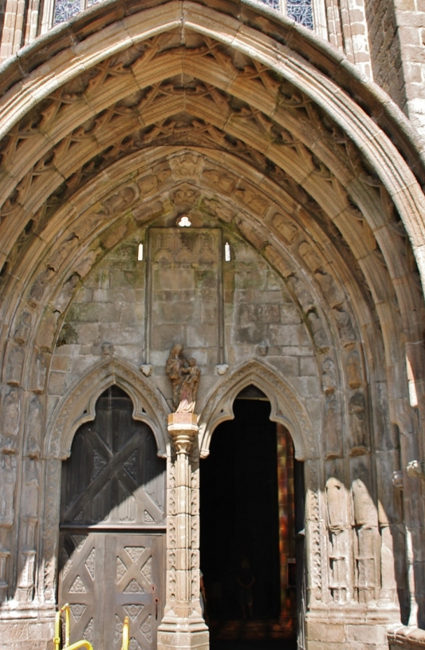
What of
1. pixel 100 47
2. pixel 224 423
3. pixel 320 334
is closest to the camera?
pixel 100 47

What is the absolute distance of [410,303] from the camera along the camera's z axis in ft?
21.7

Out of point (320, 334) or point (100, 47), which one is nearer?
point (100, 47)

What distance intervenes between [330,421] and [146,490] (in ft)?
7.01

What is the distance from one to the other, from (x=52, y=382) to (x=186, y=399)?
4.96ft

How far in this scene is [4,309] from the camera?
299 inches

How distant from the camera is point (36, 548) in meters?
7.44

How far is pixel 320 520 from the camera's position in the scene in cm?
774

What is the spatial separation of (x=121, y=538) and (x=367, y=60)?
572 cm

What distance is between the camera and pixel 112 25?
6997mm

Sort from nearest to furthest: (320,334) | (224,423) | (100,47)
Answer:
(100,47) → (320,334) → (224,423)

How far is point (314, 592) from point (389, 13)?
5.78 metres

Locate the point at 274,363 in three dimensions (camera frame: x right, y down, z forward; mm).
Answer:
(701, 435, 8327)

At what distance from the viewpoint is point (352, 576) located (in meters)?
7.37

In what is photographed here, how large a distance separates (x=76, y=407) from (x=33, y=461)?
78 centimetres

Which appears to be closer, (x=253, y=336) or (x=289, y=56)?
(x=289, y=56)

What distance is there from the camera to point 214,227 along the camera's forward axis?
883 cm

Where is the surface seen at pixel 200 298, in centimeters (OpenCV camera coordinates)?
(-14, -30, 857)

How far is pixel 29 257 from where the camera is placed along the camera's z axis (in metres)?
7.83

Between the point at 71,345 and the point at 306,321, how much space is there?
105 inches

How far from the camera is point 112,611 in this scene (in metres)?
7.57

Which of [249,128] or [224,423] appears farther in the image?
[224,423]

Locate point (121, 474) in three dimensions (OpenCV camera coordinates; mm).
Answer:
(-1002, 1644, 8007)
